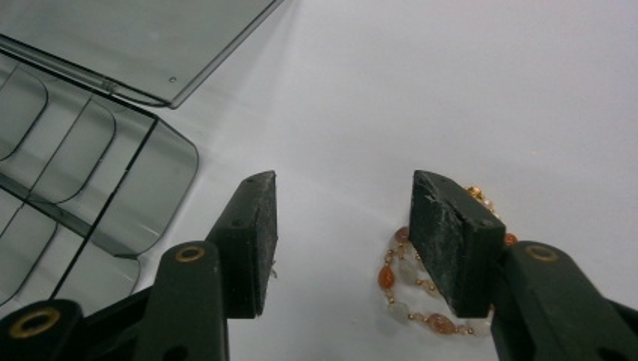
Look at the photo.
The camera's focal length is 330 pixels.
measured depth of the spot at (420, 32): 0.174 m
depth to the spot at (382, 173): 0.157 m
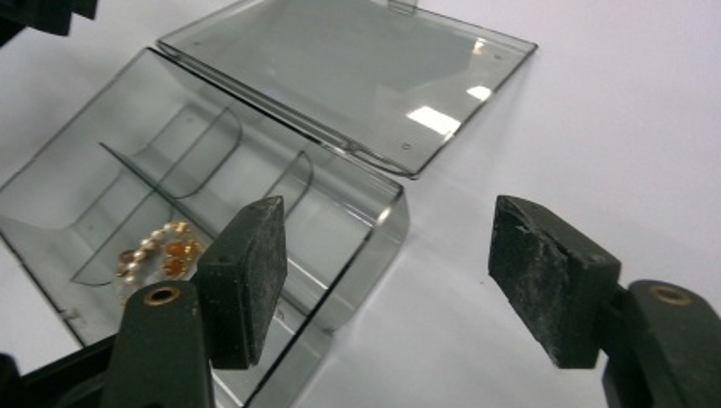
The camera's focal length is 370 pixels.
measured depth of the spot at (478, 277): 0.164 m
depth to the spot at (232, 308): 0.067 m
